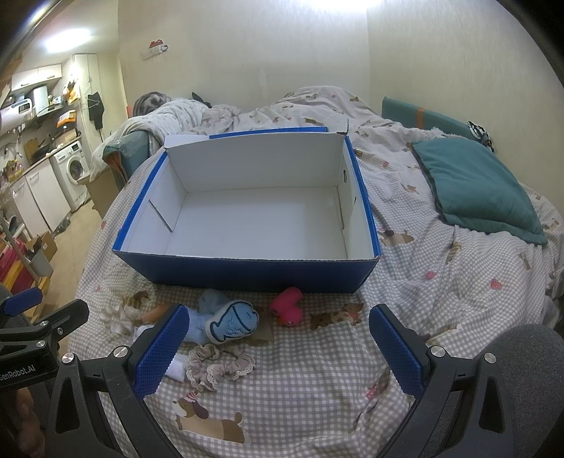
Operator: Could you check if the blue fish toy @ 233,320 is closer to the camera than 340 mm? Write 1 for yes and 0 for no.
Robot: 1
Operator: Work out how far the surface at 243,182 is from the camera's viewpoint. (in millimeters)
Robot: 418 mm
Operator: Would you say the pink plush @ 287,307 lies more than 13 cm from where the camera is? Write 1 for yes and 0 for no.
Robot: 1
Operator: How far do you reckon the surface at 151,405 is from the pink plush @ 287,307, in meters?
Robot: 0.211 m
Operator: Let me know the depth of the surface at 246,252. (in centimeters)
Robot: 34.9 cm
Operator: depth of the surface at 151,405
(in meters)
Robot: 0.161 m
